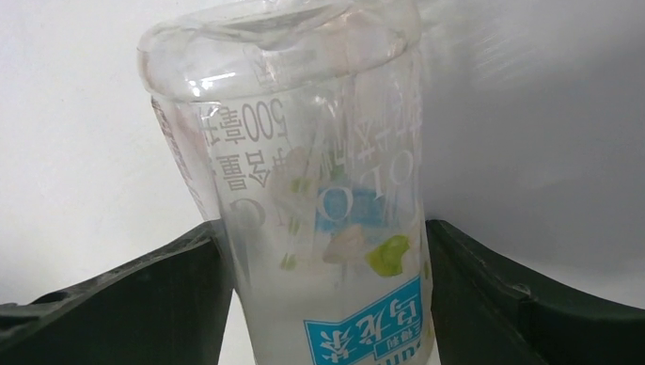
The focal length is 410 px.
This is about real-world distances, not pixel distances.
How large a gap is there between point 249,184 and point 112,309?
0.158 ft

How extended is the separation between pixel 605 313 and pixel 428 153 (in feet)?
0.269

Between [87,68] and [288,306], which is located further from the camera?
[87,68]

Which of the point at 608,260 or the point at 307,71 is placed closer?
the point at 307,71

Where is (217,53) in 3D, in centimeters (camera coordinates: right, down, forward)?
(-2.8, -3.5, 11.1)

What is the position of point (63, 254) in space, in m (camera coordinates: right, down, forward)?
(-0.167, 0.046, 0.266)

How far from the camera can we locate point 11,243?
288 millimetres

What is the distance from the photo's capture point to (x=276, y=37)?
0.108m

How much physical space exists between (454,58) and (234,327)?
0.596ft

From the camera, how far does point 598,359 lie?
52mm

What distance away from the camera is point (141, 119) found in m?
0.184

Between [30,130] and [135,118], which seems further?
[30,130]

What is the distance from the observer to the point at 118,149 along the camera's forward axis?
200mm

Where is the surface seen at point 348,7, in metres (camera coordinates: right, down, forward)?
(0.007, -0.048, 0.110)

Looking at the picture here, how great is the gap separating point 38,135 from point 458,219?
219 millimetres

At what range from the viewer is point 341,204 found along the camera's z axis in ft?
0.361

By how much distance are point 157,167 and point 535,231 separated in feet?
0.536

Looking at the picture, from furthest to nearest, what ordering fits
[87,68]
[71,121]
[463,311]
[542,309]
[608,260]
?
[71,121] > [87,68] > [608,260] > [463,311] > [542,309]

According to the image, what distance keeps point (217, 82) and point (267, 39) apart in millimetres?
18

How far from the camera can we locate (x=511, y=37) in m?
0.112

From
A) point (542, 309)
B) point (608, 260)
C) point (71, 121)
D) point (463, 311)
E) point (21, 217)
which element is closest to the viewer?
point (542, 309)

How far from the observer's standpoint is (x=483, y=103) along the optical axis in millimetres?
123

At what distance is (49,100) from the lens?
204 millimetres
